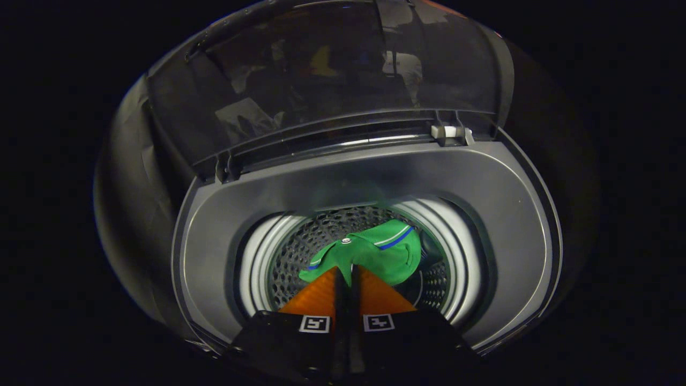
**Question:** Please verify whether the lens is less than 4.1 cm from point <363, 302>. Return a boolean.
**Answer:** False

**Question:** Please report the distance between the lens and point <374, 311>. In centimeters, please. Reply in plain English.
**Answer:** 7.1 cm, roughly.

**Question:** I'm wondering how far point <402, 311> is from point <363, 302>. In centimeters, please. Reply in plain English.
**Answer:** About 2.4 cm, straight-line.

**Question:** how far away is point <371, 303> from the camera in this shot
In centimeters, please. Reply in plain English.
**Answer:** Approximately 8.0 cm.

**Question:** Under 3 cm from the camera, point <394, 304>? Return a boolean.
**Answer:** False

